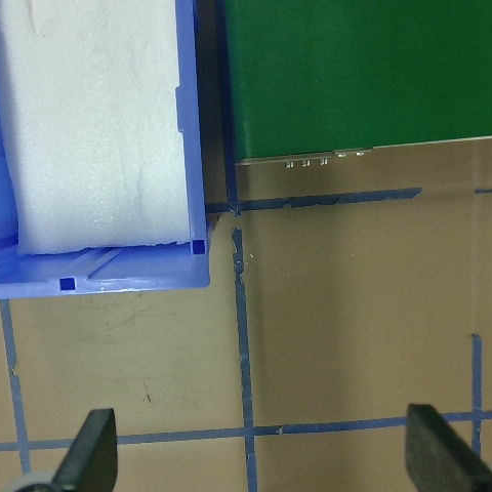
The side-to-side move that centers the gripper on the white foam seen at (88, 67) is 0.125 m left.
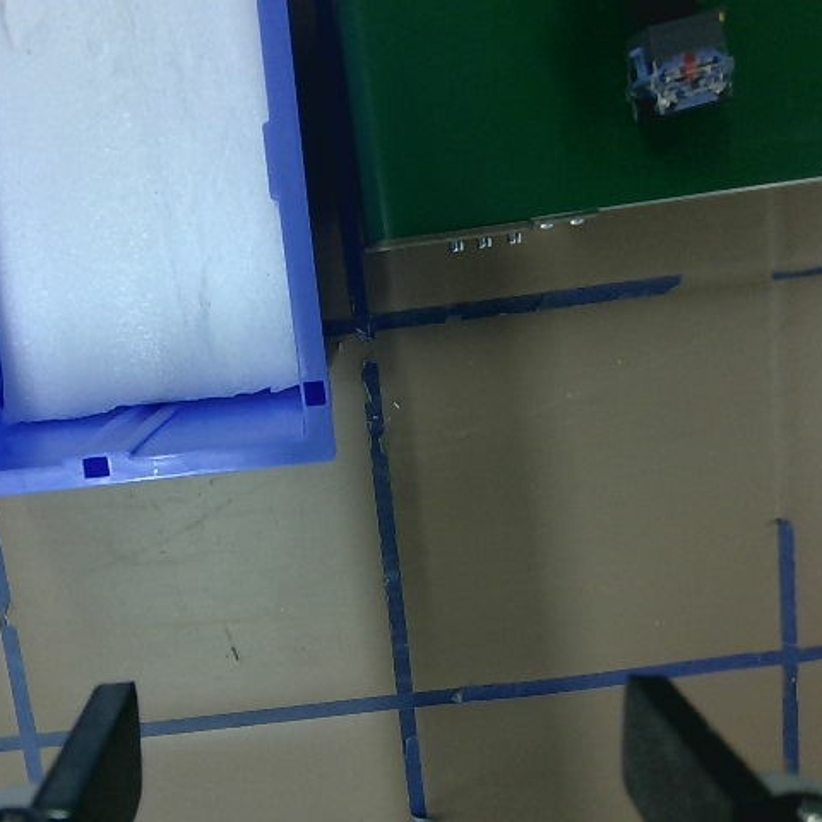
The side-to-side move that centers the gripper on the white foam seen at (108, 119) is 0.116 m left.
